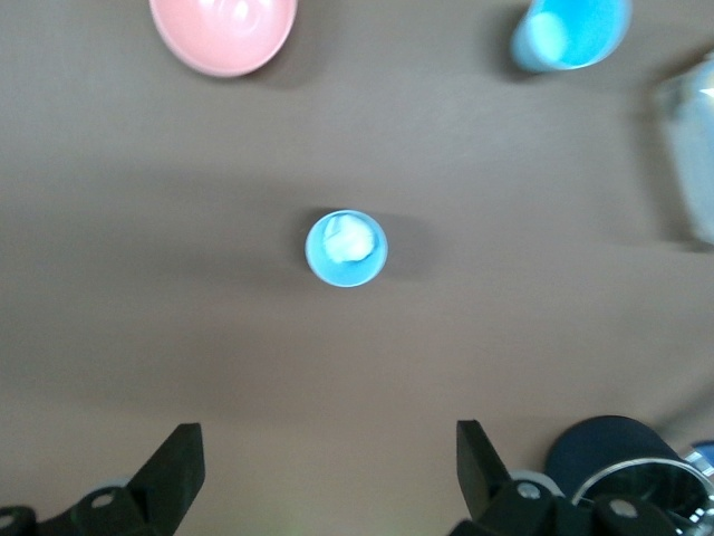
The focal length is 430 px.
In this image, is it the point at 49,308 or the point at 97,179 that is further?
the point at 49,308

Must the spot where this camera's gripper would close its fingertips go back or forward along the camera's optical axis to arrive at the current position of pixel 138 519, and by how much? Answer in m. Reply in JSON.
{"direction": "back", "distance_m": 0.069}

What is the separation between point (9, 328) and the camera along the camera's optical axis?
555 mm

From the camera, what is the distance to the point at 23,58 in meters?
0.46

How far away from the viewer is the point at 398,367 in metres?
0.55

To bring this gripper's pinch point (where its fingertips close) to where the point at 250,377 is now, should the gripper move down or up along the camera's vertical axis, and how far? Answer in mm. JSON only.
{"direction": "down", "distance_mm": 81}

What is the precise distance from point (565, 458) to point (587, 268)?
24.1 centimetres

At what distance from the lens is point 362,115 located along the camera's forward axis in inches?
18.43

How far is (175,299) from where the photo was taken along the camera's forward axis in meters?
0.54

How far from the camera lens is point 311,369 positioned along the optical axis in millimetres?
555

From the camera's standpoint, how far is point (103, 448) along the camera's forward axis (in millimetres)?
601

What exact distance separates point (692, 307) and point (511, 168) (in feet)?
0.93

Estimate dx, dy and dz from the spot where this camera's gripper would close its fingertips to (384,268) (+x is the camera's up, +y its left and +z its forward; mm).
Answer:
(61, -40, 352)

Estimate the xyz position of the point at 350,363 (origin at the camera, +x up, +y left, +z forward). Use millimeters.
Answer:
(-119, 11, 551)

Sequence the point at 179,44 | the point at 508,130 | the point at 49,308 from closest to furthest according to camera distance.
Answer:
the point at 179,44 → the point at 508,130 → the point at 49,308

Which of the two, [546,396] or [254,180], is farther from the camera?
[546,396]

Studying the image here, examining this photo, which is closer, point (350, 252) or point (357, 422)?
point (350, 252)

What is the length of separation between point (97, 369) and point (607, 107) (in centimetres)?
69.2

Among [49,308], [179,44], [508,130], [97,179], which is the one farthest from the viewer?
[49,308]

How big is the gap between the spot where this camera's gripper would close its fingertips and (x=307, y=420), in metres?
0.44

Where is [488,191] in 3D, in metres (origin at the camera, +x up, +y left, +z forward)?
(0.088, -0.144, 0.485)

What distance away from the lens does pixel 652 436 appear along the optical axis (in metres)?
0.53

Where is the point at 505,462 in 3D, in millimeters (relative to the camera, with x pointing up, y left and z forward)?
(-262, -198, 582)

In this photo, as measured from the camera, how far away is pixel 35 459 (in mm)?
610

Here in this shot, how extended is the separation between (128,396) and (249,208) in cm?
31.3

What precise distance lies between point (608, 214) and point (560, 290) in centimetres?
10.1

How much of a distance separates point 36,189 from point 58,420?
31.7 cm
